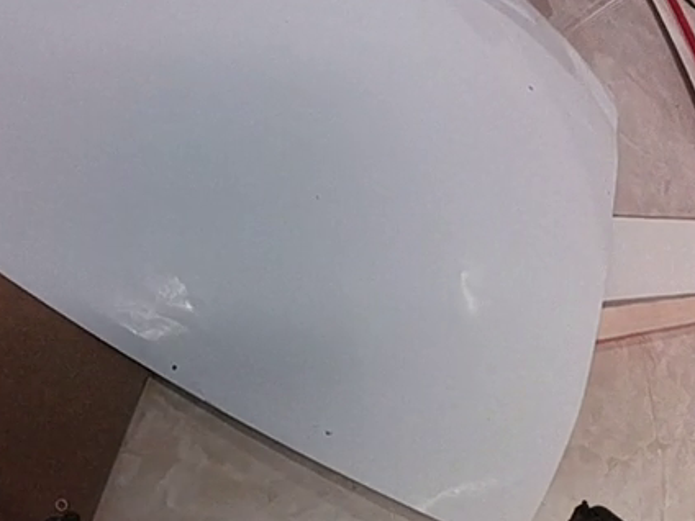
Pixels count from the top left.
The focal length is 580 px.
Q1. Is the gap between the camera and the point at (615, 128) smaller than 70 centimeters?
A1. yes

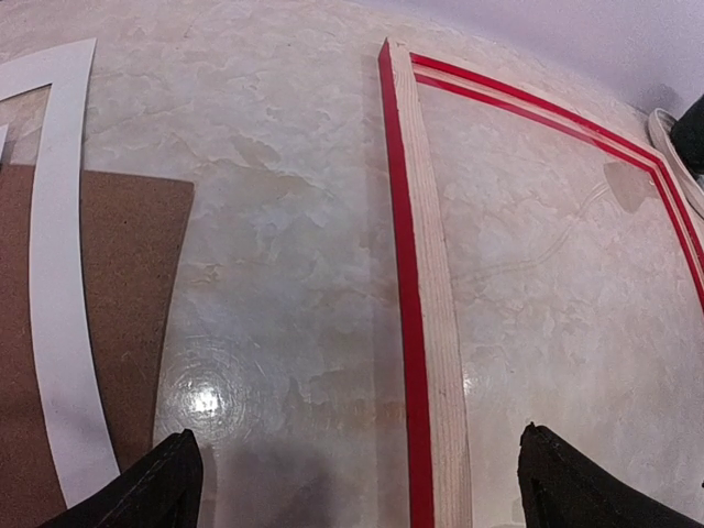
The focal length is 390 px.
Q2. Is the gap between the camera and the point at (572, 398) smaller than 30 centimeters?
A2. yes

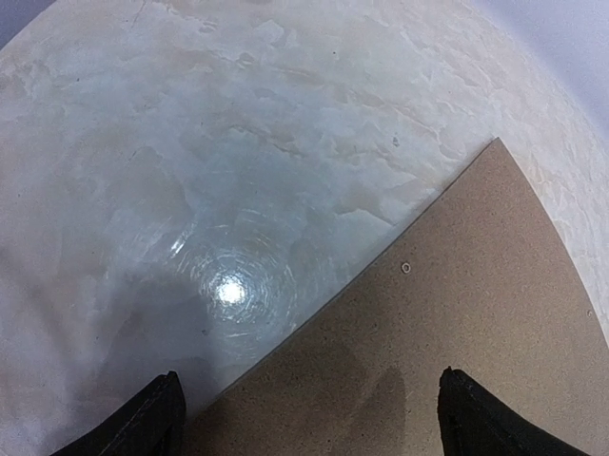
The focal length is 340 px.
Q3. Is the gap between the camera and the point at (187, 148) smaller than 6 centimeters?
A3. no

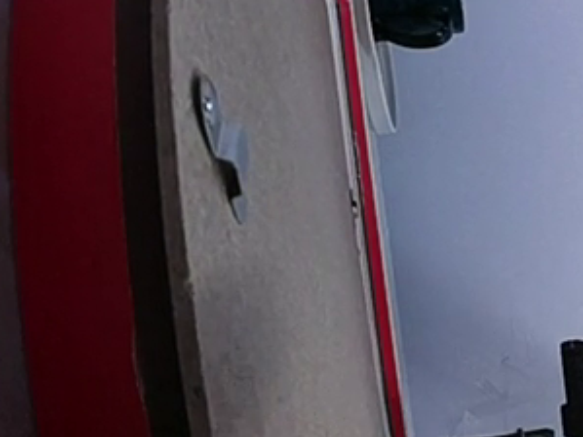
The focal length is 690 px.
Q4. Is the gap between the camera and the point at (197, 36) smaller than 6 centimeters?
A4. no

